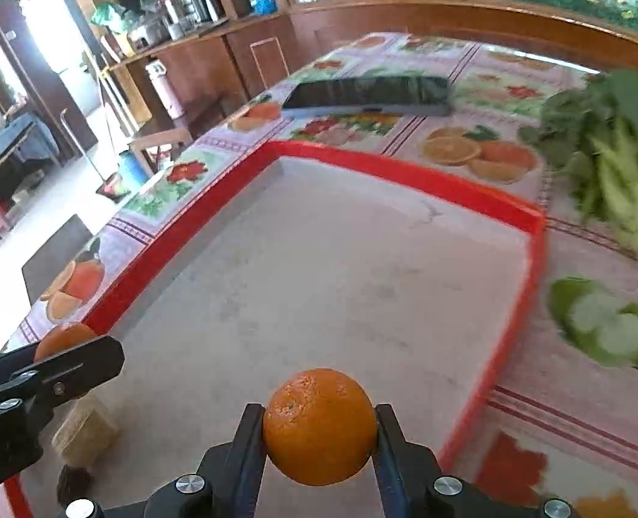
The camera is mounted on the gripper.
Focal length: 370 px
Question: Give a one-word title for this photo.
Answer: Gripper

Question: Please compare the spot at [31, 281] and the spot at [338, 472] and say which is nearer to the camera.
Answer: Pretty sure it's the spot at [338, 472].

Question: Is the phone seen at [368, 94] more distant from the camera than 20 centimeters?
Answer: yes

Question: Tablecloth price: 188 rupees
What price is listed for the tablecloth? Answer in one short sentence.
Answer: The tablecloth is listed at 188 rupees.

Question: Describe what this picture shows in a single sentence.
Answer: A black robotic gripper is at an orange fruit over a white surface with a red border, on a table with a fruit-patterned cloth, with green leaves to the right and a cluttered room behind.

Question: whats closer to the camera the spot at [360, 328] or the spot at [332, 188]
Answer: Should be the spot at [360, 328].

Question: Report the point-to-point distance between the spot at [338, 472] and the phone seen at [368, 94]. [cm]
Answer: Close to 33.4 centimeters.

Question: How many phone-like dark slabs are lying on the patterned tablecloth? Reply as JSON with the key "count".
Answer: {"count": 1}

